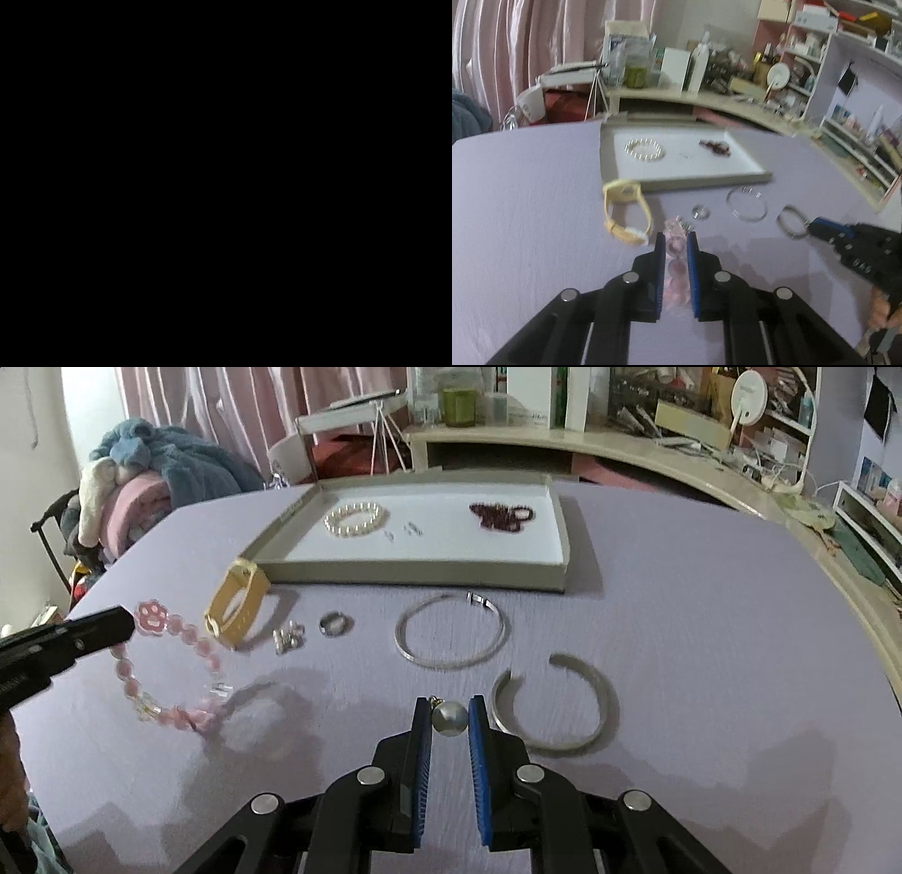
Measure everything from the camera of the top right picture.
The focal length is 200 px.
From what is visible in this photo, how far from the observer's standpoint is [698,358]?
0.13 meters

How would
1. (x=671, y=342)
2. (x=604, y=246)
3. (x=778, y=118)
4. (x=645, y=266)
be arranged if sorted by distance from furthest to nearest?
1. (x=778, y=118)
2. (x=604, y=246)
3. (x=671, y=342)
4. (x=645, y=266)

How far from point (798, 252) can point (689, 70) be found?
0.86m

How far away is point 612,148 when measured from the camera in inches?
14.18

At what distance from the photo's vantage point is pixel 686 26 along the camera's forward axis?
2.983ft

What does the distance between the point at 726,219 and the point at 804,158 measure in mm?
417

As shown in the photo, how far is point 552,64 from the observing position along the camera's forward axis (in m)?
0.77

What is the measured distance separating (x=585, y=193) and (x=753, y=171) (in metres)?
0.31

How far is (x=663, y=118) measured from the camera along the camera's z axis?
2.654 ft

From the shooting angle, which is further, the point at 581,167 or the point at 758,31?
the point at 758,31

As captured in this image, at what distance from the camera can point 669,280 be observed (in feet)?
0.35

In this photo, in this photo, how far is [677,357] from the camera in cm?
12.9

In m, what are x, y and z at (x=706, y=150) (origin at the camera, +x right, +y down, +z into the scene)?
(0.063, -0.068, 0.419)

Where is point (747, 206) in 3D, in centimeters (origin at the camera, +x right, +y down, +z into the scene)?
(11.2, 3.7, 30.6)

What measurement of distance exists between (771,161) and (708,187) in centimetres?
22.3

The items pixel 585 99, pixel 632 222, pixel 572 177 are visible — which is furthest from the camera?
pixel 585 99

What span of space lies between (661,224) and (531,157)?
0.900 ft

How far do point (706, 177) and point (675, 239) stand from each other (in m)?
0.18

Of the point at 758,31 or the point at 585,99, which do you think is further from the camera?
the point at 758,31

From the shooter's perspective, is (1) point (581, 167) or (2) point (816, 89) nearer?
(1) point (581, 167)

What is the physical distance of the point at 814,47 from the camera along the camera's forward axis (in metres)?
0.72

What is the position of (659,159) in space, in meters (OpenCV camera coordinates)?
(-0.031, -0.040, 0.358)

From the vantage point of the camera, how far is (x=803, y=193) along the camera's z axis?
0.37 m
